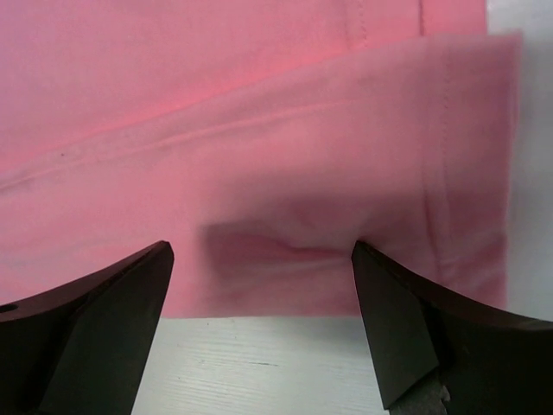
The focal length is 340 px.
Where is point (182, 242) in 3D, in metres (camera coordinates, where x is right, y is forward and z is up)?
(-0.051, 0.182, -0.016)

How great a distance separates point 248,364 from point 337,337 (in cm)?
6.5

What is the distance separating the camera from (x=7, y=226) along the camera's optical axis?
8.99 inches

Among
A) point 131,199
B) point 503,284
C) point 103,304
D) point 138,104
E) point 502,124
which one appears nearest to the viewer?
point 103,304

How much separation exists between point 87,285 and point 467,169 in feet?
0.428

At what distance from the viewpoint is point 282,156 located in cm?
14.3

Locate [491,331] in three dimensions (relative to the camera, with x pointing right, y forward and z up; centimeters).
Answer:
(3.6, 5.6, -2.0)

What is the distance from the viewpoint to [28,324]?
0.210ft

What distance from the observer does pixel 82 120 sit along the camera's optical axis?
0.559 ft

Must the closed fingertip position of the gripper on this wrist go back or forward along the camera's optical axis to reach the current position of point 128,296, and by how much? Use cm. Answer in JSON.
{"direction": "back", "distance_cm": 4.3}

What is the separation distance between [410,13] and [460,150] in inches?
1.93

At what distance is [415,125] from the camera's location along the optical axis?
122mm

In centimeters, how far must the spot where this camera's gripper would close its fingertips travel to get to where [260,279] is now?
3.2

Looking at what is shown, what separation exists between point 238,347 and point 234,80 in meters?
0.150

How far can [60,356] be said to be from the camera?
73mm

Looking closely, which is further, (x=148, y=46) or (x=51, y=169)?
(x=51, y=169)

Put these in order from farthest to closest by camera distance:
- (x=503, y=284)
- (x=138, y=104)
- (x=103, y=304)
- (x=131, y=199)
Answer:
(x=131, y=199) > (x=138, y=104) > (x=503, y=284) > (x=103, y=304)

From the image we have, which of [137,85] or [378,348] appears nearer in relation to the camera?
[378,348]

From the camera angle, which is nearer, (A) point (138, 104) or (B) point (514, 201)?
(B) point (514, 201)

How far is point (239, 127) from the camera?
14.4 centimetres

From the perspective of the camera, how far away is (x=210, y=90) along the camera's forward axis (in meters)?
0.142

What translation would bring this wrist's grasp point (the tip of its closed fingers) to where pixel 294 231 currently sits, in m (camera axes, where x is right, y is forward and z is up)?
(0.014, 0.007, 0.008)

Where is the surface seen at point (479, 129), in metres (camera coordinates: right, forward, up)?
(0.070, 0.116, 0.029)

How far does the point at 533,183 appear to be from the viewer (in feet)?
0.385

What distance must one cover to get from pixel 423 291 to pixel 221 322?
138mm

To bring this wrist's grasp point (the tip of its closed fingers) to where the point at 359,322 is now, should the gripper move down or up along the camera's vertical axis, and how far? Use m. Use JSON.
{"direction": "down", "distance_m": 0.037}

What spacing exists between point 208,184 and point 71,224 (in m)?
0.106
